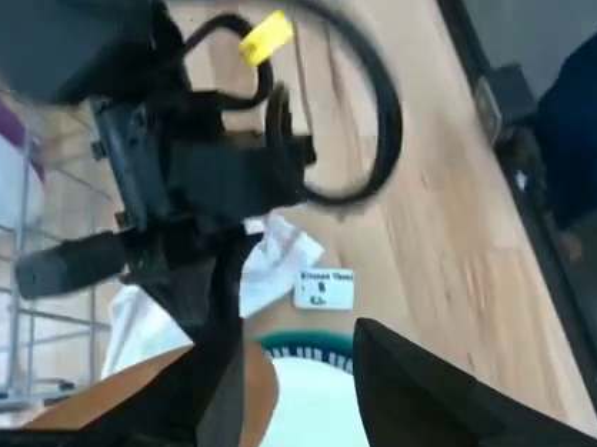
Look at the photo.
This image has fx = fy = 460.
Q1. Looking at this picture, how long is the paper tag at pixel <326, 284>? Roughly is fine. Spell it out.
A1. Five centimetres

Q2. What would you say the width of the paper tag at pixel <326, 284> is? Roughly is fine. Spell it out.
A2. Three centimetres

